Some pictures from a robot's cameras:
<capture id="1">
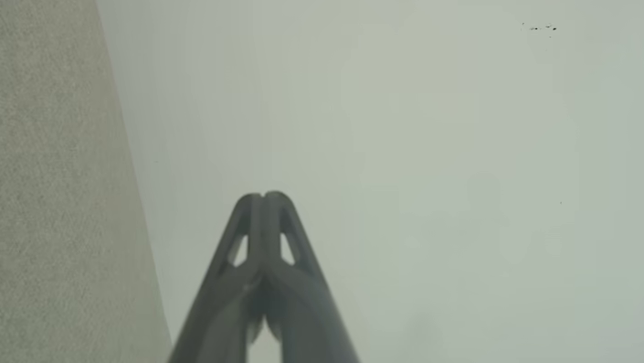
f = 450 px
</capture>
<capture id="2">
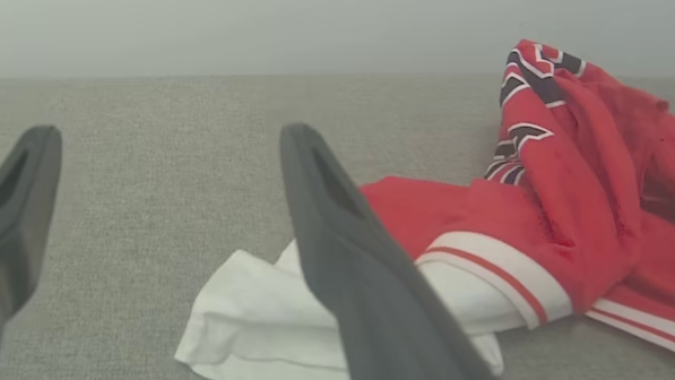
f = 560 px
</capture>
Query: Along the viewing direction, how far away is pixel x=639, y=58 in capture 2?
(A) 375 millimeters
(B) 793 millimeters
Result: (B)
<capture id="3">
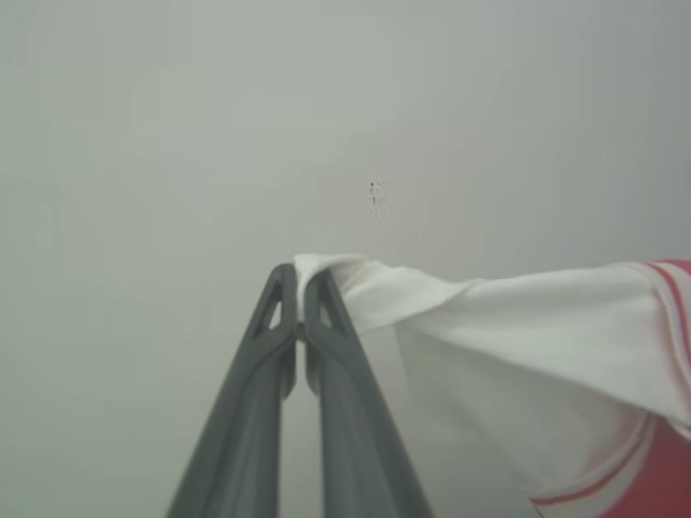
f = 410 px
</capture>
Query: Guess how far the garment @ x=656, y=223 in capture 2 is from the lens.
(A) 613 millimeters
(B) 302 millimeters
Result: (B)
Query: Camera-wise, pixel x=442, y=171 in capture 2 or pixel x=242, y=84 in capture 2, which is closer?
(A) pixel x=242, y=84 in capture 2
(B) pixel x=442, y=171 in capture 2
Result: (B)
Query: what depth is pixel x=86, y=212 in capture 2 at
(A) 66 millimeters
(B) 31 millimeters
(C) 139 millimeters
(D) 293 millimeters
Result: (D)
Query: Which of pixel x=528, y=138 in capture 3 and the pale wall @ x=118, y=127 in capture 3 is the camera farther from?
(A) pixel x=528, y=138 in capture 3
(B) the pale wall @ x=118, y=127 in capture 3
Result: (A)
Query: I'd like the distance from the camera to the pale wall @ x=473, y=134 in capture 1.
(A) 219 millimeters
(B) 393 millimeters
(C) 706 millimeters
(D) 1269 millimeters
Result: (C)
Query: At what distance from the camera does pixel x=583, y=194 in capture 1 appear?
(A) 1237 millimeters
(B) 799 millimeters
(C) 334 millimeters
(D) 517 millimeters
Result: (B)
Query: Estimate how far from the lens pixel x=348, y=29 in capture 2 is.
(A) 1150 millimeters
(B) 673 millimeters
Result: (B)
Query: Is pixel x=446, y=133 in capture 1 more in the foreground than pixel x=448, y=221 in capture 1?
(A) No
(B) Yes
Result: (B)
